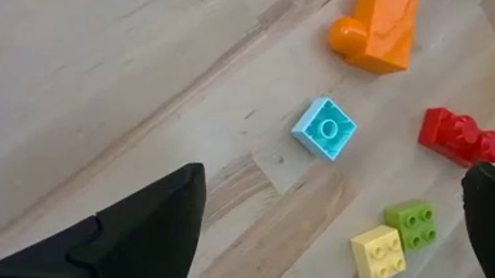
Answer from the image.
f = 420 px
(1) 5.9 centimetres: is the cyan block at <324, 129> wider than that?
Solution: No
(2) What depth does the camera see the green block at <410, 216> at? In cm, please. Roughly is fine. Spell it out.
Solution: Thirty-two centimetres
